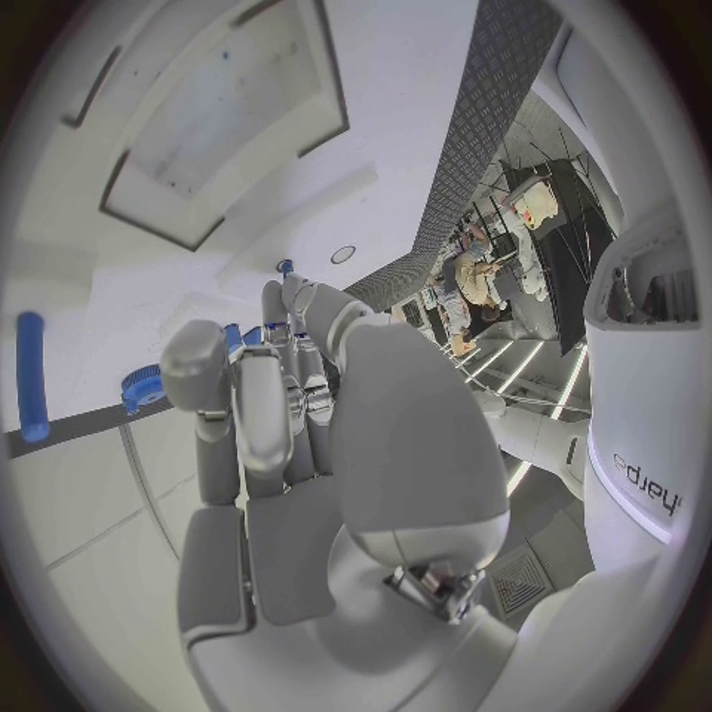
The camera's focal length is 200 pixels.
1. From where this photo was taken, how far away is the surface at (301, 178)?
0.074 m
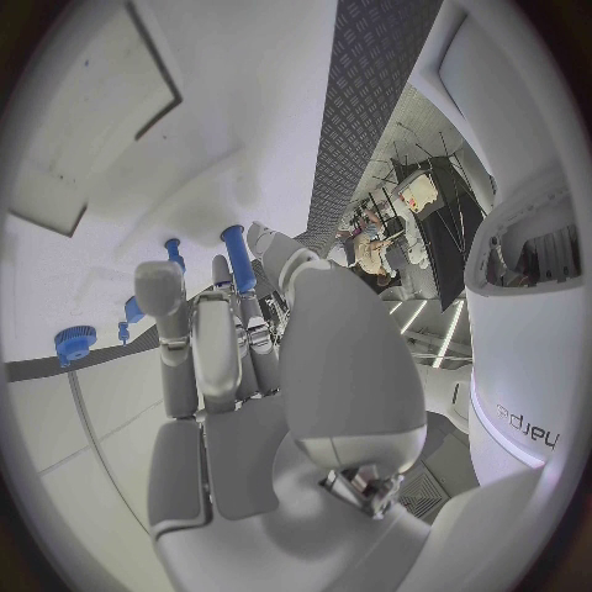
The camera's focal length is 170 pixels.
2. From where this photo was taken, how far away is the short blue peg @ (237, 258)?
0.121 m
